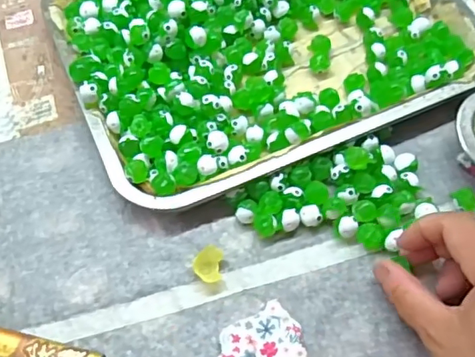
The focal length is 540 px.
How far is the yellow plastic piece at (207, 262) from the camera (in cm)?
34.1
